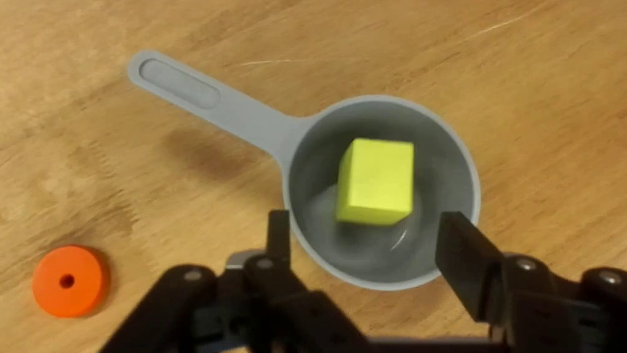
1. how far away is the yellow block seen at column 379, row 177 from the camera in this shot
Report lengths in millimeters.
218
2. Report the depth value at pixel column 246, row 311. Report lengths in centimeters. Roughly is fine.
11
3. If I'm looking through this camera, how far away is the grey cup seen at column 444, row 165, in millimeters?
226
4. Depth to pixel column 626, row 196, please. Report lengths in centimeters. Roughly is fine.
28
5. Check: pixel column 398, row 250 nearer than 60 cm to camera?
yes
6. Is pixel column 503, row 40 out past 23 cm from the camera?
yes
